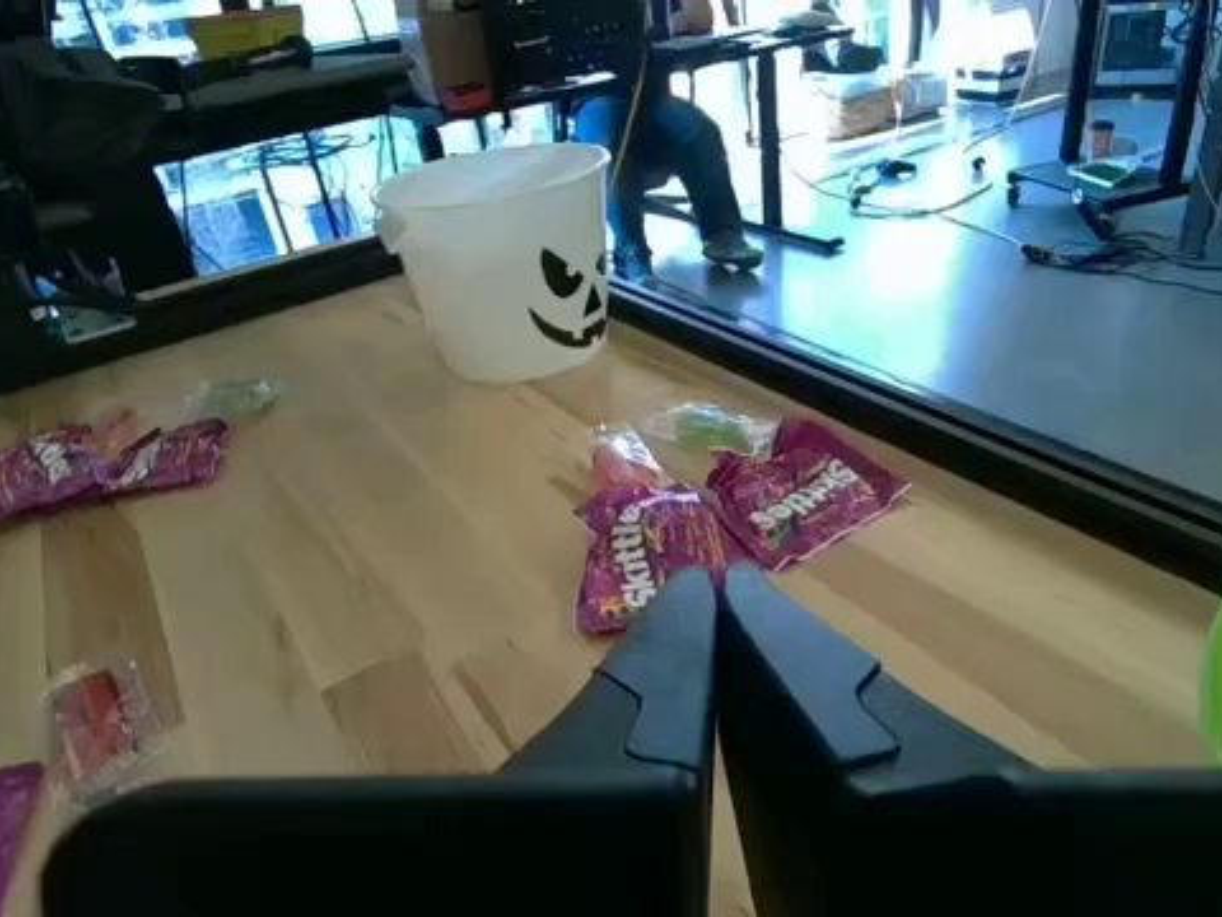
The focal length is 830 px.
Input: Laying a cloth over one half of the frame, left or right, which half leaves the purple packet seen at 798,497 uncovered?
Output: left
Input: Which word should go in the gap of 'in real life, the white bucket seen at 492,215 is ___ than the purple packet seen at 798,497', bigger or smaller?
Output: bigger
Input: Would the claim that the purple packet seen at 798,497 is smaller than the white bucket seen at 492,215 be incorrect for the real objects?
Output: no
